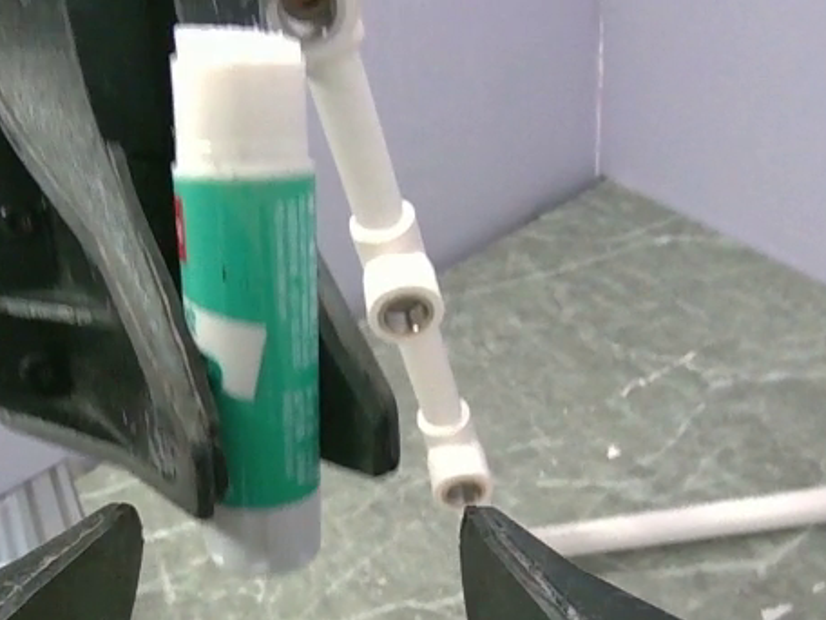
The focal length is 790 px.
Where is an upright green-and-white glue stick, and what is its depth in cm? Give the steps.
Position in the image: (247, 301)
Opposite edges: (183, 299), (317, 293)
Size in pixels = sqrt((317 - 183)^2 + (299 - 293)^2) = 134 px
Physical size ≈ 1.9 cm
Depth = focal length * physical size / size in pixels = 790 * 1.9 / 134 = 11.2 cm
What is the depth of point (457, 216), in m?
0.898
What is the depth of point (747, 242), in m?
0.786
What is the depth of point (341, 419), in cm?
11.7
